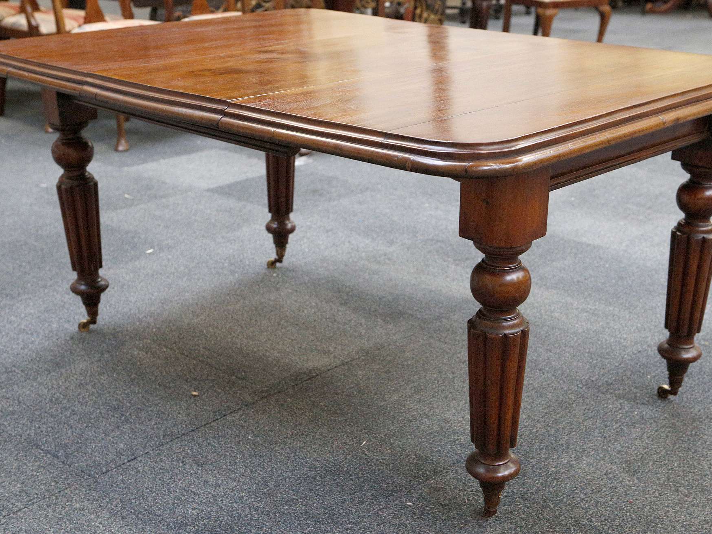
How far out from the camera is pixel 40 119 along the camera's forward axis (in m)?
3.72

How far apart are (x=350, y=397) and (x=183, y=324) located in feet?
1.60

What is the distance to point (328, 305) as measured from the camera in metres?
1.93

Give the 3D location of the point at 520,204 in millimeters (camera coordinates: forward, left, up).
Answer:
(991, -196, 74)

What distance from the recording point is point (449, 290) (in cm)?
199

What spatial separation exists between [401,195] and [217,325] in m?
1.01

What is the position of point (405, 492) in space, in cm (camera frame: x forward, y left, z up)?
(128, -8, -34)

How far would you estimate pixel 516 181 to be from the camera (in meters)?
0.98

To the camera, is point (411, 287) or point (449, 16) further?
point (449, 16)

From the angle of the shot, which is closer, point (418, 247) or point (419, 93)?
point (419, 93)

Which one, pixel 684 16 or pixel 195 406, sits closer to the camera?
pixel 195 406

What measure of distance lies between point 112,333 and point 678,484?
3.82 ft

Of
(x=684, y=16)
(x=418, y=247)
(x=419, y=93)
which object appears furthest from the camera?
(x=684, y=16)

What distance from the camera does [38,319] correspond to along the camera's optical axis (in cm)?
188

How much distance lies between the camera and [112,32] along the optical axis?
178 centimetres

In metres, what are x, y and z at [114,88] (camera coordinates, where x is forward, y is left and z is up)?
(1.29, 0.37, 0.27)

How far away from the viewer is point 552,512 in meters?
1.23

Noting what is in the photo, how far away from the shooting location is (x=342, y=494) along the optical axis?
1272 millimetres

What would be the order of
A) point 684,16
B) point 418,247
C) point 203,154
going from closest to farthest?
point 418,247 → point 203,154 → point 684,16

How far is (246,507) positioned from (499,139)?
2.23 feet

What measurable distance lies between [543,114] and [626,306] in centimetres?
99

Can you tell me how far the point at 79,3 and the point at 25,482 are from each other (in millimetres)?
3766

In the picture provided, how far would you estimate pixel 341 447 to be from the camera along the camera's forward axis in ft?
4.58
